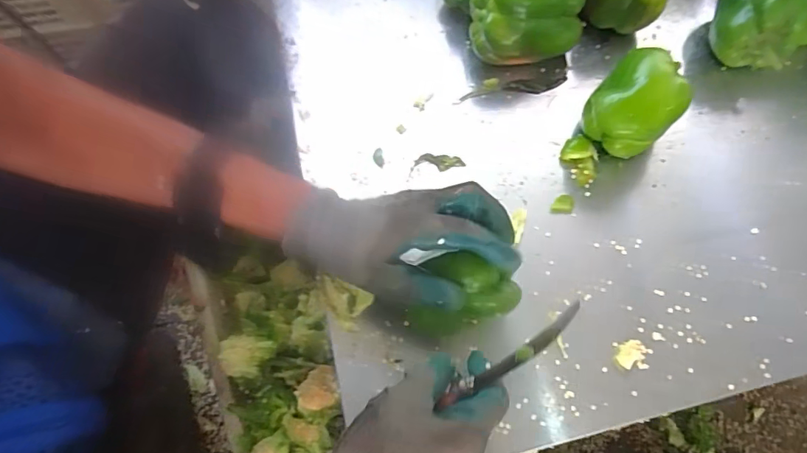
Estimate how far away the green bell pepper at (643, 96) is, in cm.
51.7
